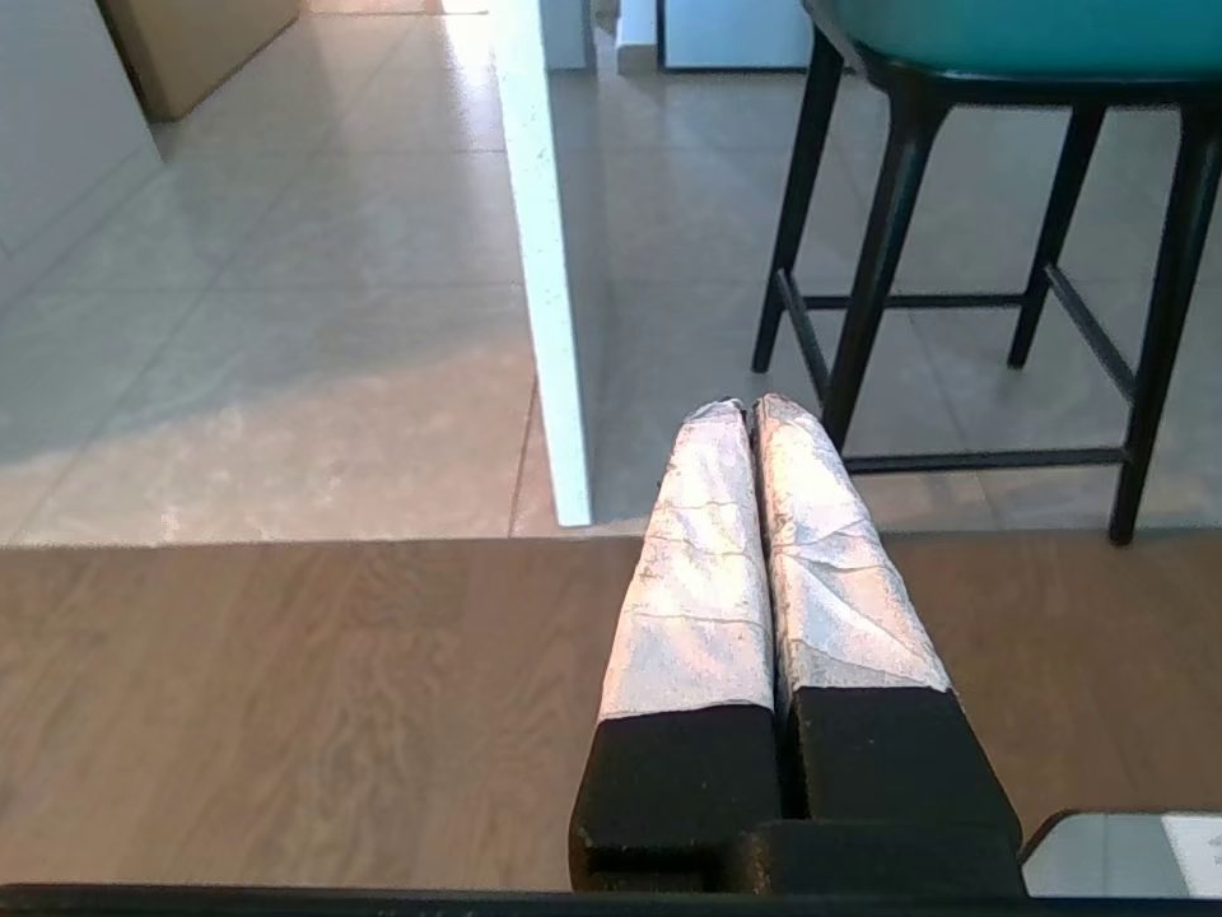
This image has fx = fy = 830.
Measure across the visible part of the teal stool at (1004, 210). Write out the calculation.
Actual size: about 46.3 cm
Opposite edges: (794, 154), (1199, 263)
Size in the image = sqrt((1199 - 794)^2 + (263 - 154)^2) = 419 px
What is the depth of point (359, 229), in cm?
164.1
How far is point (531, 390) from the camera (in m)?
1.25
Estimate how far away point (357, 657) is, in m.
0.90
